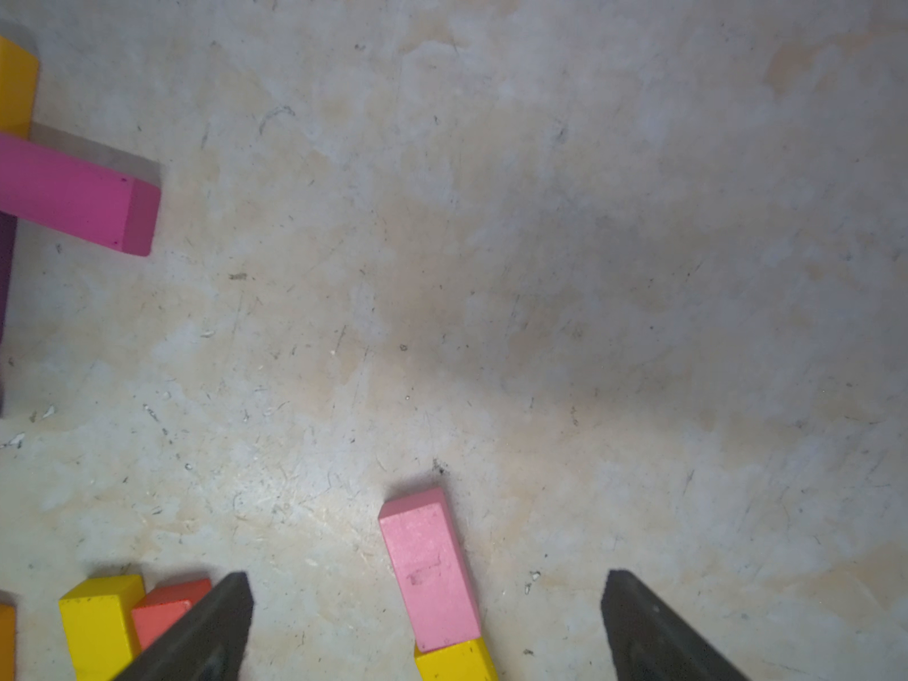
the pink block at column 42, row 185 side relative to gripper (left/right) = left
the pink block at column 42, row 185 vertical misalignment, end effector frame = up by 7.7 centimeters
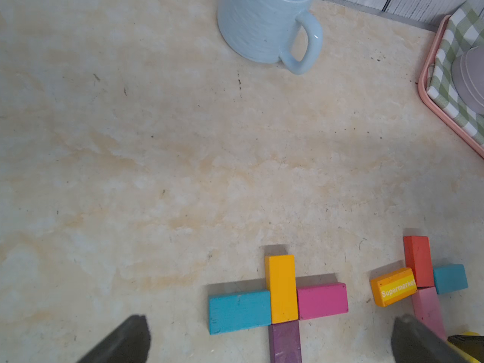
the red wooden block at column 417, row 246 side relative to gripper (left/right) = right
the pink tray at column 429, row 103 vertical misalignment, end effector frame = up by 0.2 centimeters
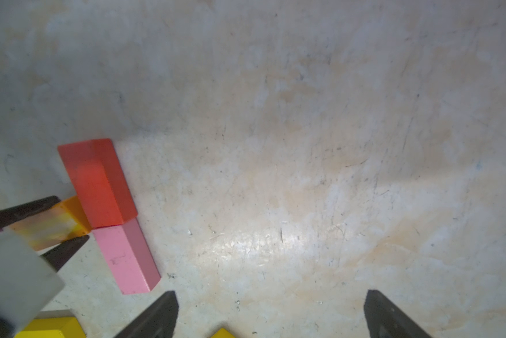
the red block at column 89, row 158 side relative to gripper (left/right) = left
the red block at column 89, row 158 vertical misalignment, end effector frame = up by 4.2 centimeters
